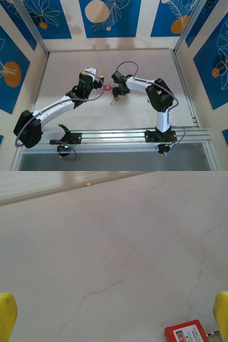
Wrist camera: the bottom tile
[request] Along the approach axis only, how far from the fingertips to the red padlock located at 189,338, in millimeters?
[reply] ~88mm.
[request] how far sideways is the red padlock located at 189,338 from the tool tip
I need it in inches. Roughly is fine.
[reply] Right by 4in.
